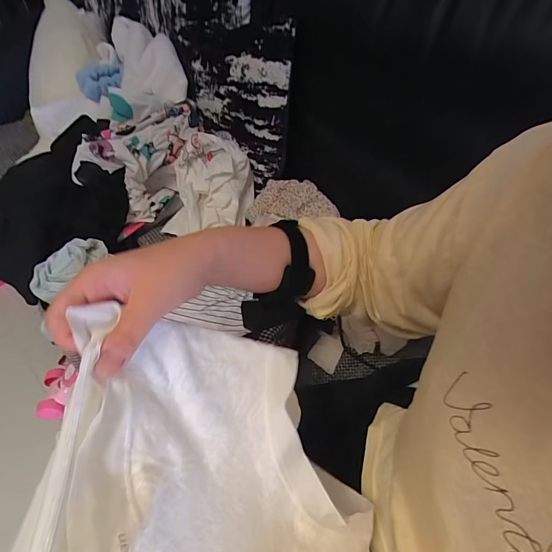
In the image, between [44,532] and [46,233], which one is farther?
[46,233]

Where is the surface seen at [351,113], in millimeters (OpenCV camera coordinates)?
(165, -353, 795)

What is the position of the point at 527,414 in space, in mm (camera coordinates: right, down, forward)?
(146, 81, 213)

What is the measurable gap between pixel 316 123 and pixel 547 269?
675mm

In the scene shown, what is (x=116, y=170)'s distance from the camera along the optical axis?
0.81 m

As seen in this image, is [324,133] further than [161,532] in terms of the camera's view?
Yes

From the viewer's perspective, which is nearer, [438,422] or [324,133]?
[438,422]

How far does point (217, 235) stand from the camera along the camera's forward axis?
31.4 centimetres

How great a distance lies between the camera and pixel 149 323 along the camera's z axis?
259 mm

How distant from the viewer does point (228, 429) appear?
281mm

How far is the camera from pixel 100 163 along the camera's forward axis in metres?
0.79

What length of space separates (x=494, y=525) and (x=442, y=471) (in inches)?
1.64

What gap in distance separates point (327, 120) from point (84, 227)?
0.56 metres

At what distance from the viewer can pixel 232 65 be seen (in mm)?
759

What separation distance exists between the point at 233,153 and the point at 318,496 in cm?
66.7

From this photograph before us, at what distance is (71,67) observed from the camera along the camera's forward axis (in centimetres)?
89.4

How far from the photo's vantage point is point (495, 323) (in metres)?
0.24

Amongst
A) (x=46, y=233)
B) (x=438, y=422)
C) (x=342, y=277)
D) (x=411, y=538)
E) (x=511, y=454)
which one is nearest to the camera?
(x=511, y=454)

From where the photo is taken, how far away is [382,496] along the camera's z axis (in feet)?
1.16

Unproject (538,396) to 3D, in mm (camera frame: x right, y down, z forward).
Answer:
(149, 69, 208)

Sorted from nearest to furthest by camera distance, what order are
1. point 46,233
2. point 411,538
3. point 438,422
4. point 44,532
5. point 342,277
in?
point 44,532 < point 438,422 < point 411,538 < point 342,277 < point 46,233

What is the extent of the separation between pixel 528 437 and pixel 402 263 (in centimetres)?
17.3

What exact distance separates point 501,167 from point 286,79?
0.57 meters
